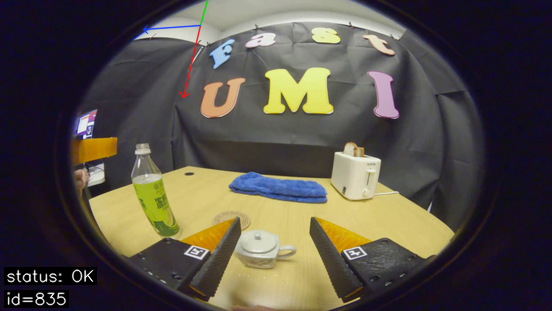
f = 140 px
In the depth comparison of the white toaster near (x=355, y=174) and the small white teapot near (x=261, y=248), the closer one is the small white teapot.
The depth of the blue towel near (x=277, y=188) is 45.6 cm.
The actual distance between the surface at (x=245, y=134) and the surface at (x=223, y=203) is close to 44.7 cm.
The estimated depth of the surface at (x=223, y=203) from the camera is 37.6 cm.
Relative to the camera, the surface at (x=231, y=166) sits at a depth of 74.7 cm.
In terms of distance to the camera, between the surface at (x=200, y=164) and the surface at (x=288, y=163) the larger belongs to the surface at (x=200, y=164).
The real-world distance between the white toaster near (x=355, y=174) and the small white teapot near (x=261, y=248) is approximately 38.6 cm.
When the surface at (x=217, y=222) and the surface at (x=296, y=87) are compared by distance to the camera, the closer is the surface at (x=217, y=222).
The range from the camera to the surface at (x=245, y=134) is 70.9 cm.
